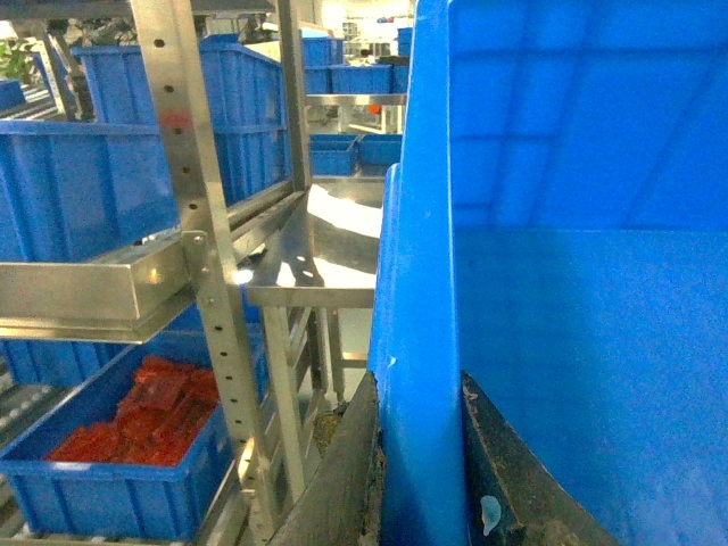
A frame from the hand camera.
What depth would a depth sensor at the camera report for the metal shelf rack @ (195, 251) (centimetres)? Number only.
65
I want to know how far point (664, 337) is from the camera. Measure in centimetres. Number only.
27
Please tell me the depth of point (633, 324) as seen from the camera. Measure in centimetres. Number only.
28
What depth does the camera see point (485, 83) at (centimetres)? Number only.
23
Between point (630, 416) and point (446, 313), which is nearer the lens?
point (446, 313)
